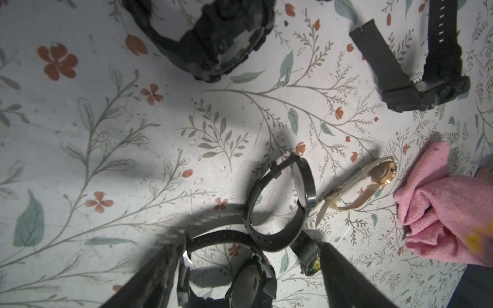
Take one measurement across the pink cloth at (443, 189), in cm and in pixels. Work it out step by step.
Actual span ≈ 16.7 cm
Edge pixels: (443, 141), (443, 261)
Span in the image = 261 - 141 = 120 px
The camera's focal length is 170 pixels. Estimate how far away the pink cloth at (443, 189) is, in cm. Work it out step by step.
Depth = focal length · actual span / span in the image = 170 · 16.7 / 120 = 23.7 cm
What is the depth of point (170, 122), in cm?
11.9
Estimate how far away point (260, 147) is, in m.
0.148
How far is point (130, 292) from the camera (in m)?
0.063
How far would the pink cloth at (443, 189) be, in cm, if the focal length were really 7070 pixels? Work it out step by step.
Depth = focal length · actual span / span in the image = 7070 · 16.7 / 120 = 983.9 cm
